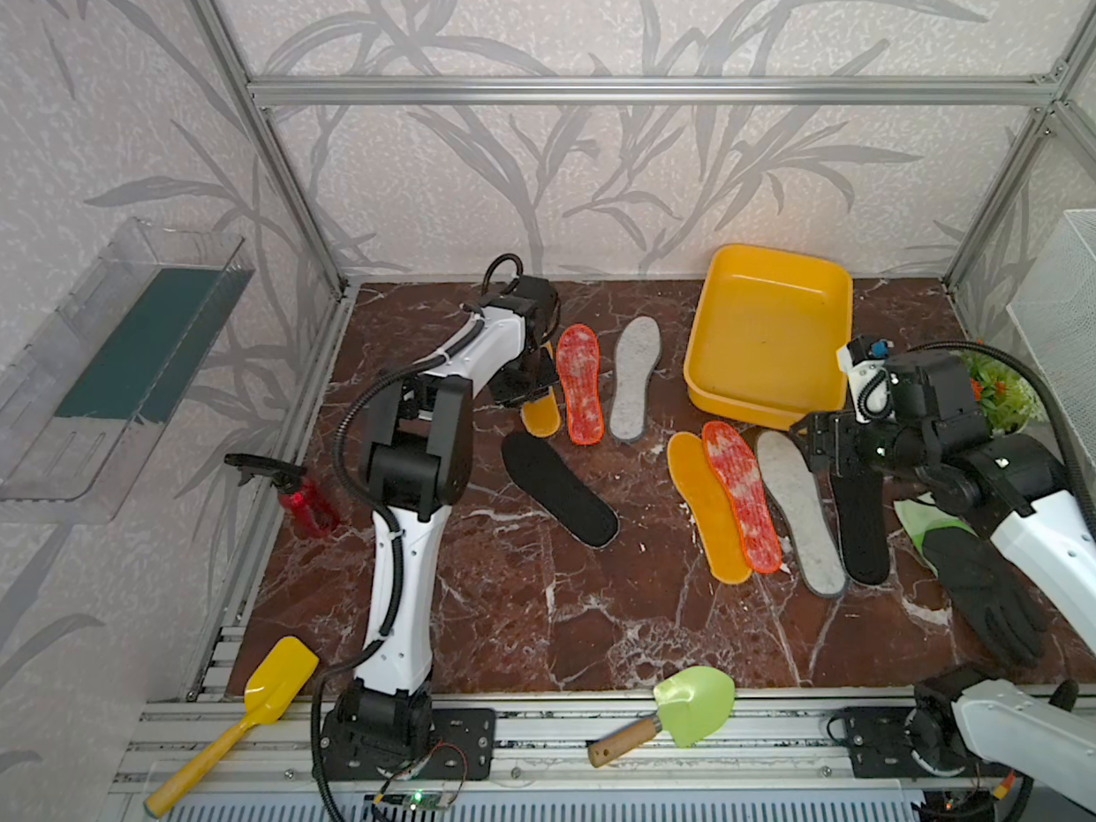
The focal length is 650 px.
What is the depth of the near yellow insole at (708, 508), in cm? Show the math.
Opposite edges: (676, 432), (740, 583)
True size ≈ 23.9 cm
Size in the image = √((740 − 676)² + (583 − 432)²) = 164 px
Depth = focal length × true size ÷ size in the image = 650 × 23.9 ÷ 164 = 94.7 cm
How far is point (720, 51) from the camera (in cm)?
93.9
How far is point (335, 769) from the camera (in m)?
0.73
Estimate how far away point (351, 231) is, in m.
1.18
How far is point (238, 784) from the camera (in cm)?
75.0
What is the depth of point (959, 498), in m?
0.53
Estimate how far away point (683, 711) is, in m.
0.78
